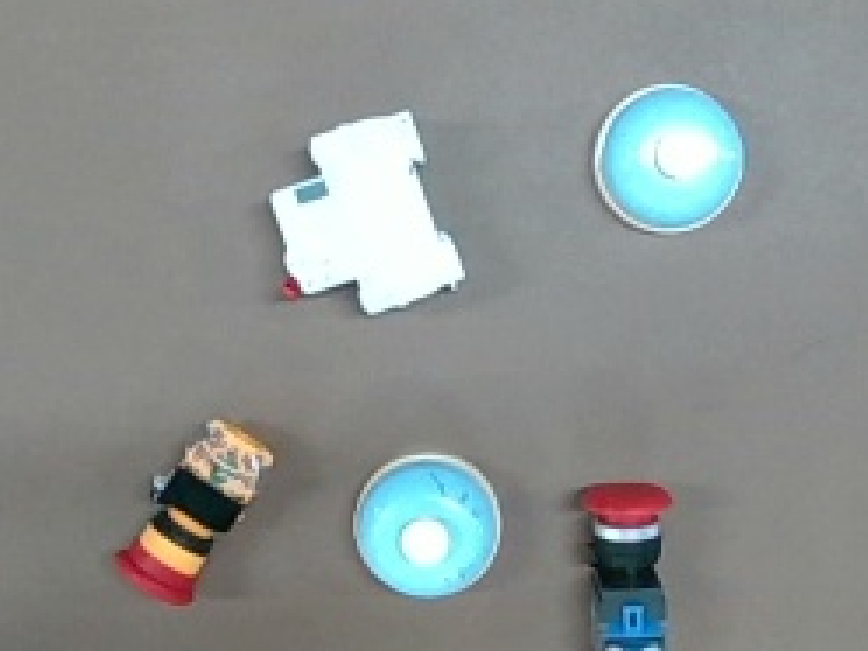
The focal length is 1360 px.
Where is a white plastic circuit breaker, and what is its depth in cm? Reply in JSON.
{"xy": [358, 222], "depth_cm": 55.9}
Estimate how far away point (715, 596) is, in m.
0.608
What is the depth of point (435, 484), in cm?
57.4
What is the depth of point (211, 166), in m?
0.589
